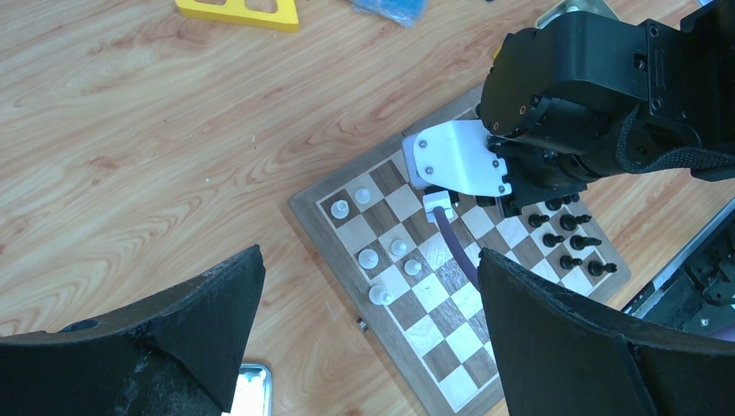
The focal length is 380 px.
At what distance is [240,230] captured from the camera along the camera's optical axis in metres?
0.382

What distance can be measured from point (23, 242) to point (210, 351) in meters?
0.371

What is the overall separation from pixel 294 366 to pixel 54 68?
38.3cm

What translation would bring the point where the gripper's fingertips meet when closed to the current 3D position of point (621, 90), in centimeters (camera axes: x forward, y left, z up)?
(1.5, -11.1, 7.1)

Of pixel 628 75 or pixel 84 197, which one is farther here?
pixel 84 197

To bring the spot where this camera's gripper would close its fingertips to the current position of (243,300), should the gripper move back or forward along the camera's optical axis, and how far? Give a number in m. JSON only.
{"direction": "back", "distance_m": 0.024}

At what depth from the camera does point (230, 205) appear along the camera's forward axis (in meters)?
0.384

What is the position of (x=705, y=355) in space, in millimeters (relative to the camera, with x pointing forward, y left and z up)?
(49, -43, -19)

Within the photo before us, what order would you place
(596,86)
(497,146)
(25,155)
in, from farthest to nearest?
(25,155) > (497,146) > (596,86)

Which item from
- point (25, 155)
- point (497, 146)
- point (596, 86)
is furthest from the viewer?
point (25, 155)

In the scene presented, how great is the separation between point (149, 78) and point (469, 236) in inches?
14.84

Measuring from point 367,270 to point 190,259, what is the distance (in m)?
0.175

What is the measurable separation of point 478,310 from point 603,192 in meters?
0.241

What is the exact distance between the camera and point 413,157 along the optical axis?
0.275 m

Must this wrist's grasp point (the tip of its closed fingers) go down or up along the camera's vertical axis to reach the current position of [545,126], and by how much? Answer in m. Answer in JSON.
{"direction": "up", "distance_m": 0.060}

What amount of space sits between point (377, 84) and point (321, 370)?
0.321m

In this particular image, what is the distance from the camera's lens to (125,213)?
364 millimetres

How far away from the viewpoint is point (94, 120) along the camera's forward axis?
14.64 inches

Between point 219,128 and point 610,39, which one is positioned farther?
point 219,128

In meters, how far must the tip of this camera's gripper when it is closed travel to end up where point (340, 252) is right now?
0.228

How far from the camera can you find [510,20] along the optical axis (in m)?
0.495

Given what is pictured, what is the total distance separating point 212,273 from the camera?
0.363 feet

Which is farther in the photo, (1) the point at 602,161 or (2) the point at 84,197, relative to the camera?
(2) the point at 84,197

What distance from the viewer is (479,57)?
1.559ft

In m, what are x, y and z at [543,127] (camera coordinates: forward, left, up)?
(0.187, -0.085, 0.042)

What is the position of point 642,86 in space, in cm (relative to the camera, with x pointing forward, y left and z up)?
(16.8, -12.2, 5.7)

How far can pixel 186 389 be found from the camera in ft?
0.285
